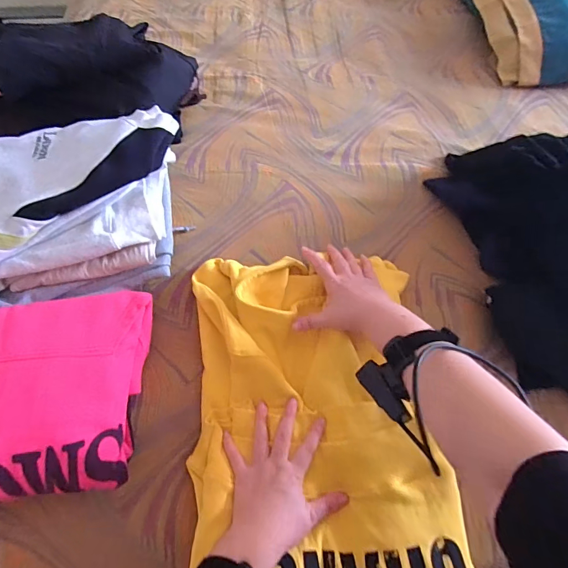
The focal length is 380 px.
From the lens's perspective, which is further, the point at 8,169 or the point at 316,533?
the point at 8,169

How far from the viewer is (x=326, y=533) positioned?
46.8 centimetres

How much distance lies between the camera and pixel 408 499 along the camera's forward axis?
0.463m

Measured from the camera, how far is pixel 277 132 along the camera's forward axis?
0.788 meters

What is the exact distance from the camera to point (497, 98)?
88.9 cm

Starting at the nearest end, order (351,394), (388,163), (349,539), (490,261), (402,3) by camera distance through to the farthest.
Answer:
(349,539) < (351,394) < (490,261) < (388,163) < (402,3)

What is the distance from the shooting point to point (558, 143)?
0.629 m

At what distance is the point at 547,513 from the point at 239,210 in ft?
1.840

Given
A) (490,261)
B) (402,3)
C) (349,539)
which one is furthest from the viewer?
(402,3)

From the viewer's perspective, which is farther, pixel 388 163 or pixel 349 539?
pixel 388 163

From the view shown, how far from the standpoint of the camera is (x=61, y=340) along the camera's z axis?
1.544ft

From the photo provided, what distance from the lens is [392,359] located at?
1.433 feet

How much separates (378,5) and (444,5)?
188 mm

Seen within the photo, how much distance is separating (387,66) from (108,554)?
1.094 meters

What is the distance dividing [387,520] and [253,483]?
154mm

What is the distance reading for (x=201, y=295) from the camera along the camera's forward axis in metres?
0.560

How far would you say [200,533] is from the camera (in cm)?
45.2

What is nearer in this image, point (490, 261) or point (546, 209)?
point (546, 209)

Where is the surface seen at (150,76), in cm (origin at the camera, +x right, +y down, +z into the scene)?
(-24.3, -37.7, 63.9)

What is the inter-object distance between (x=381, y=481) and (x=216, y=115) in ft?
2.387

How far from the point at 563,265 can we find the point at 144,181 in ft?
2.054

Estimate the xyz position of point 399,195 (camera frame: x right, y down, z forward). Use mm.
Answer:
(218, -172, 733)

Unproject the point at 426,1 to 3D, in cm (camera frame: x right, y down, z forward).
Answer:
(40.8, -81.9, 106.6)
